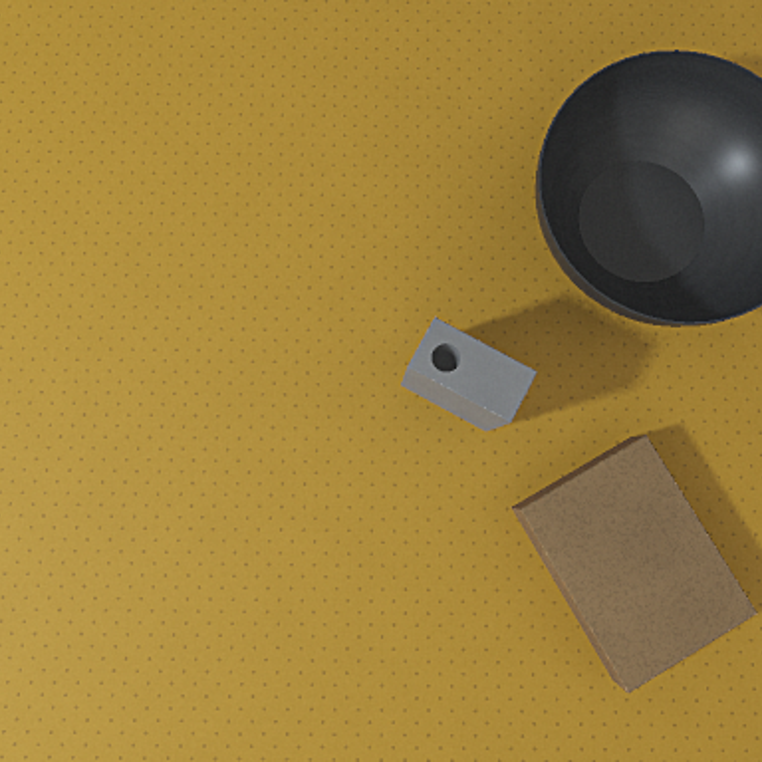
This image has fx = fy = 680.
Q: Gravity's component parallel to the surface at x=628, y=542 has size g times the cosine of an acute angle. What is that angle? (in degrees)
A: ~90°
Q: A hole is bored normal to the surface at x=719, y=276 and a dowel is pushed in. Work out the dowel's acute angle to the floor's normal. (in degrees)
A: ~41°
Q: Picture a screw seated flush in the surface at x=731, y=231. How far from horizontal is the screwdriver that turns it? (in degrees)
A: ~52°
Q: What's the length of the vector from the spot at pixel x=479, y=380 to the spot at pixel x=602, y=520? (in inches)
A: ~4.7 inches
